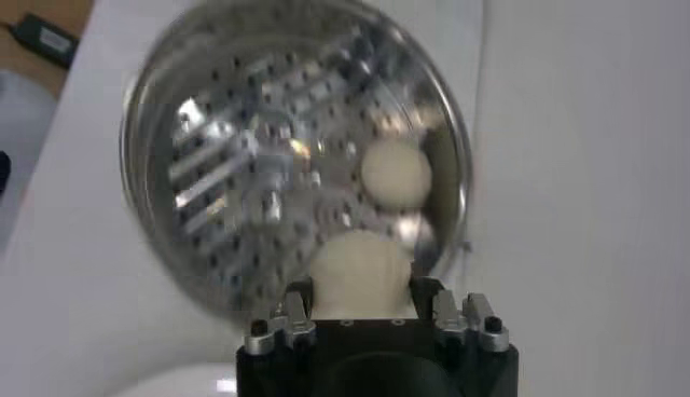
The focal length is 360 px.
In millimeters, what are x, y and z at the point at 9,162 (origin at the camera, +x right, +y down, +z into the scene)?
(-757, -90, 791)

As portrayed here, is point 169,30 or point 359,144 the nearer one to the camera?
point 169,30

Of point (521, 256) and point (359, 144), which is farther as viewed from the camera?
point (521, 256)

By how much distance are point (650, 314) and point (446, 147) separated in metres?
0.258

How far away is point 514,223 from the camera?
0.529 metres

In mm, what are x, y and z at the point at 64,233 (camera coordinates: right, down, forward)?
(-319, 35, 397)

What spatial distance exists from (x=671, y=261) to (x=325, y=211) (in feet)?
1.099

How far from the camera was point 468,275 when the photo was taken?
59.0 centimetres

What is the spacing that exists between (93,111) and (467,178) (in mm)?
437

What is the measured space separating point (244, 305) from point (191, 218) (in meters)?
0.089

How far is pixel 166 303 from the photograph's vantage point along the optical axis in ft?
1.395

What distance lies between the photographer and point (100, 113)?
16.87 inches

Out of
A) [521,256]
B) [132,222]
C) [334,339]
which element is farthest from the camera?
[521,256]

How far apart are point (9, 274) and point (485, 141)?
0.663 meters

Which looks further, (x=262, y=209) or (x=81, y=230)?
(x=81, y=230)

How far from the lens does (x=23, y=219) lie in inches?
15.14

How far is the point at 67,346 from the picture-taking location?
0.383 m

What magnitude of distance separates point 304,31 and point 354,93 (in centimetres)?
7.8

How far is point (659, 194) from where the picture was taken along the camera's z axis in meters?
0.359

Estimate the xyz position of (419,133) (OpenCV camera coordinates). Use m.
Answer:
(0.074, -0.072, 0.373)

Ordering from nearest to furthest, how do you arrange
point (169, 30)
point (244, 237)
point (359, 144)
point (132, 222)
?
point (169, 30) < point (244, 237) < point (359, 144) < point (132, 222)

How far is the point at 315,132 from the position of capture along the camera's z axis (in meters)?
0.363

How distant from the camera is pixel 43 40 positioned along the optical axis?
1.016m
